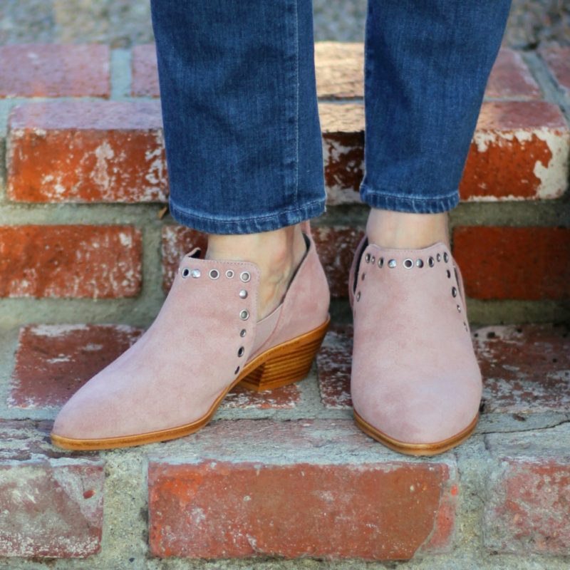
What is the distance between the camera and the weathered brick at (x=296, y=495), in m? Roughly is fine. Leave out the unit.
0.90
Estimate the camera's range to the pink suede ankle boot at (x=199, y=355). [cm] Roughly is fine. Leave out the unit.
92
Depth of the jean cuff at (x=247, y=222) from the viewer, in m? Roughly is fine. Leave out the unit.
0.91
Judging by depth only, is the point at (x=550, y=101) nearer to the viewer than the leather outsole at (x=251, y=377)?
No.
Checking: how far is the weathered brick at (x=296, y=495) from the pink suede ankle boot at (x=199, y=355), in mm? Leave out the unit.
116
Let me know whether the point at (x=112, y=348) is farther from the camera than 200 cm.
No.
